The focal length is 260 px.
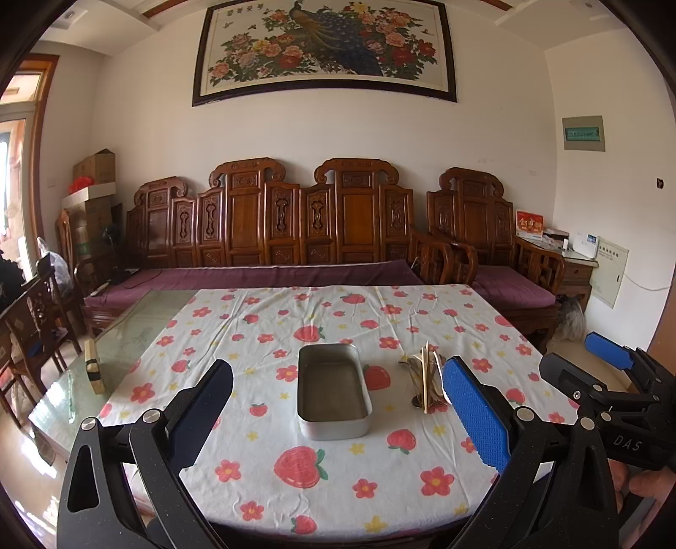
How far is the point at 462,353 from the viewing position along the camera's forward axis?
58.4 cm

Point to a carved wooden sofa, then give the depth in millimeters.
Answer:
(296, 254), 1557 millimeters

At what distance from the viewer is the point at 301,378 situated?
1.643ft

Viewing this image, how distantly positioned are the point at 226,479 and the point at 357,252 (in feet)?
4.598

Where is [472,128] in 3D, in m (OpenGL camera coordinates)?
(0.937, 1.102, -1.378)

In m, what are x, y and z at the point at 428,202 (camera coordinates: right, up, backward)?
(0.579, 0.537, -1.523)

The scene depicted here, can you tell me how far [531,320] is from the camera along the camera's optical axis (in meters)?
1.079

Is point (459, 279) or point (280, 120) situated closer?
point (459, 279)

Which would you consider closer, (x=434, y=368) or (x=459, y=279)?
(x=434, y=368)

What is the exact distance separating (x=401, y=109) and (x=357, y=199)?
2.295ft

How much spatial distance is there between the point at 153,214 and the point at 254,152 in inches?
34.50

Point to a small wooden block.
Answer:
(94, 372)

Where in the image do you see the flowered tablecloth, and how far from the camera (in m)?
(338, 473), 0.319 m

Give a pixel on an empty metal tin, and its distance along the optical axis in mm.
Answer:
(333, 391), 487 mm

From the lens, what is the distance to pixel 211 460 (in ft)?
1.038

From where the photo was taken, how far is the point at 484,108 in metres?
1.309

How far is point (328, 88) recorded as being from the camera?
50.92 inches

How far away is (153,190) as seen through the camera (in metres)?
1.440

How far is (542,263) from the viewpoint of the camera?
1229mm

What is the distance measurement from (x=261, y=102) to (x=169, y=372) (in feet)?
5.292

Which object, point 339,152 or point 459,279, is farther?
point 339,152
